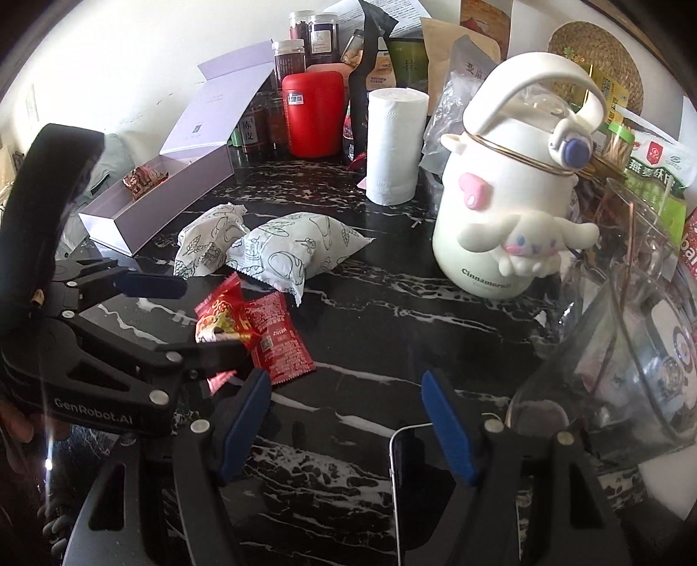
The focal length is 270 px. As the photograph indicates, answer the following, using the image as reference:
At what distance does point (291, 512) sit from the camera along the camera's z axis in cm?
11.1

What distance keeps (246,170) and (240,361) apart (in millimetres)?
388

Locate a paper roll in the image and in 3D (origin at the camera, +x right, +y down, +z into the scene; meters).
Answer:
(394, 144), at (0.048, -0.156, 0.230)

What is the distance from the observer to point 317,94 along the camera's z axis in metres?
0.32

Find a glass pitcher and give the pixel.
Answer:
(632, 331)

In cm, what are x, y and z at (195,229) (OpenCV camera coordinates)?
(-12.7, -6.1, 19.5)

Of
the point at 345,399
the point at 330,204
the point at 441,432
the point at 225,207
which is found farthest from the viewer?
the point at 330,204

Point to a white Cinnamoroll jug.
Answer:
(510, 196)

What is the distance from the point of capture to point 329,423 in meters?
0.15

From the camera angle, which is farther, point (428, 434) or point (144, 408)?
point (428, 434)

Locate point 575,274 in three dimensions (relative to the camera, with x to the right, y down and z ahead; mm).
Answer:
(219, -26, 185)

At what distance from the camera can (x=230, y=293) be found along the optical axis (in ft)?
0.59

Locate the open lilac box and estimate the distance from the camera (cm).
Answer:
(161, 205), 28.4 cm

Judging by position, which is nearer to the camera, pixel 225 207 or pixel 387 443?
pixel 387 443

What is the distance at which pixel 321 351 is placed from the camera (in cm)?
17.9

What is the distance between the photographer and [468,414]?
7.9 cm

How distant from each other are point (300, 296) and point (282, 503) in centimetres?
13.1

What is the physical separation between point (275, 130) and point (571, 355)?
0.55 metres

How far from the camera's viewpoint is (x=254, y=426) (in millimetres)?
88

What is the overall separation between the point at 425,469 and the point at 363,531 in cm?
5.0

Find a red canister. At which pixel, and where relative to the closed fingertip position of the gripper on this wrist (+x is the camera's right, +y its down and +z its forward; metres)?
(312, 113), offset (-0.055, -0.333, 0.216)

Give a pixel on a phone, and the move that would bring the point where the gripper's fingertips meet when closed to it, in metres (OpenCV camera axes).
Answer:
[418,492], offset (0.038, 0.065, -0.017)

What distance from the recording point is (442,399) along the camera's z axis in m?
0.09
